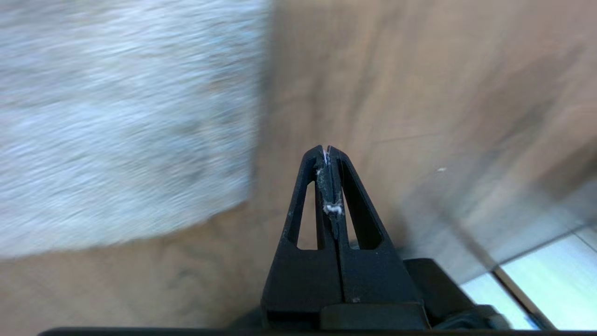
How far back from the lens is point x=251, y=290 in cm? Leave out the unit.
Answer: 53.0
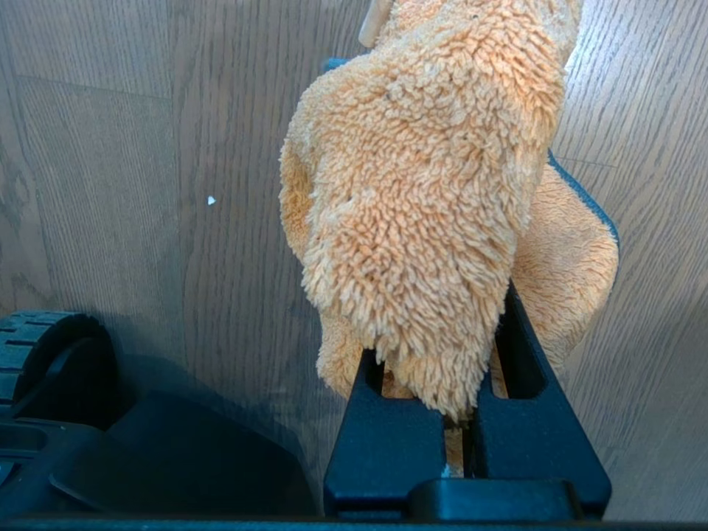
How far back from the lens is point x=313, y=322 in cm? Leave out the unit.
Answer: 49.1
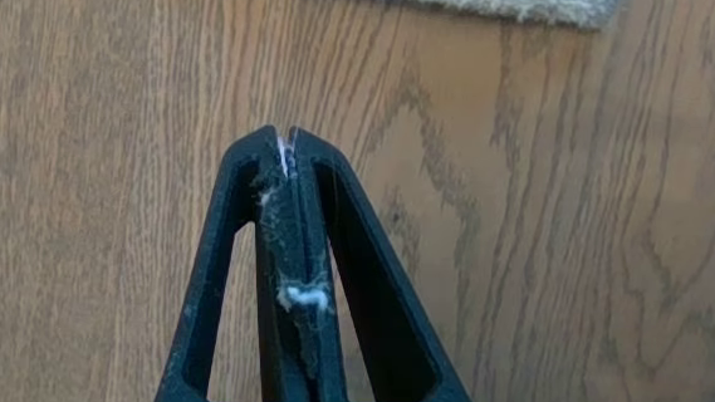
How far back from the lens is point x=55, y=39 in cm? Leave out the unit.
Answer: 41.6
